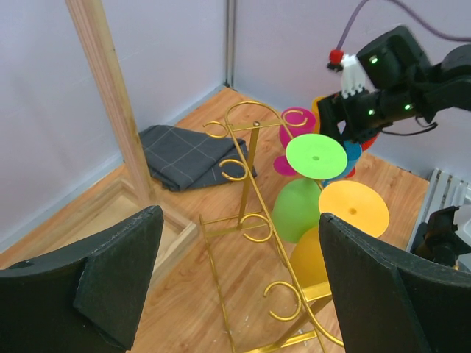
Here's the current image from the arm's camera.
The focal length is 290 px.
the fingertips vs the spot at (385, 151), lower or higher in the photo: lower
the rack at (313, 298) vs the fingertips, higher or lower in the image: lower
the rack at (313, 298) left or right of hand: right
